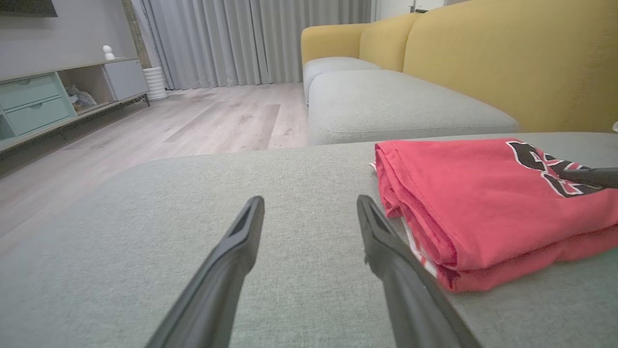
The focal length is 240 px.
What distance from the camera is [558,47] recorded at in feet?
1.835

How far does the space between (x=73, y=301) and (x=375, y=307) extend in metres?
0.231

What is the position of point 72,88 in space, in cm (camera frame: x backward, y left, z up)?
(-185.5, 192.1, 69.7)

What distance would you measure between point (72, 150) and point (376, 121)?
1957mm

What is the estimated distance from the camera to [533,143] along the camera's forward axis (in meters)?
0.370

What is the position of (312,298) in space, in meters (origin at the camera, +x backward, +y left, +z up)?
(-0.162, -0.002, -0.088)

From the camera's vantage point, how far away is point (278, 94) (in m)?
2.754

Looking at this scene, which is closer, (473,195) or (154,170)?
(473,195)

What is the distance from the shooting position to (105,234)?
0.239 metres

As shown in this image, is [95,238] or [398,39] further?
[398,39]

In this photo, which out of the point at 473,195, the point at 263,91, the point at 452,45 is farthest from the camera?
the point at 263,91

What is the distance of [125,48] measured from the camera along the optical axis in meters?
2.630

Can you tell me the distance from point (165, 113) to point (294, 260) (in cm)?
255.6

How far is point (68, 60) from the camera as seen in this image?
75.69 inches

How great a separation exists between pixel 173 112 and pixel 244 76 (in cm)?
148.7

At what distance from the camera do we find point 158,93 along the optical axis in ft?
9.171

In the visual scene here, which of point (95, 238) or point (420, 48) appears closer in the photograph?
point (95, 238)

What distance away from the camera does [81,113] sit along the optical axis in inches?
67.42

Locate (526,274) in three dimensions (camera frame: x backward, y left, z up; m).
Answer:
(-0.158, -0.155, -0.071)

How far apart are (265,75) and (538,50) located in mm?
3270

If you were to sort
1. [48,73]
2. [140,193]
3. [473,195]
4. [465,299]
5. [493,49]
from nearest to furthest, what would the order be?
[465,299] < [473,195] < [140,193] < [493,49] < [48,73]

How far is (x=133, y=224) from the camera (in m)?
0.249

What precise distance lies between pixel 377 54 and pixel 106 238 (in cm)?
212.6
